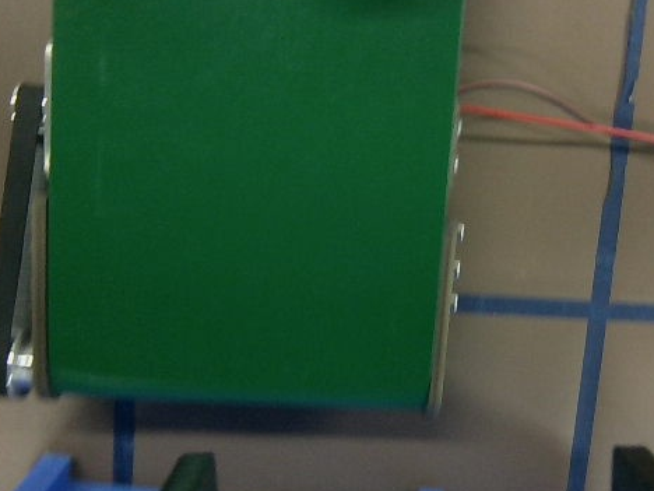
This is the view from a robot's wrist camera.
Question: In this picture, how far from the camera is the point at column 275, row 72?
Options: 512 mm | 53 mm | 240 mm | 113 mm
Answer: 240 mm

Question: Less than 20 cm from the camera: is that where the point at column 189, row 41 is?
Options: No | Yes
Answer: No

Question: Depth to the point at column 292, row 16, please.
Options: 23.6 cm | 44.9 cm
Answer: 23.6 cm

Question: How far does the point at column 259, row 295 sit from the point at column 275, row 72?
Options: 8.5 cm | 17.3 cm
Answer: 8.5 cm

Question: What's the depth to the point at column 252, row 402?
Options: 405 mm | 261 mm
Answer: 261 mm

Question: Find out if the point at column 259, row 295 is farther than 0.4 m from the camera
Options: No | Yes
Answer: No

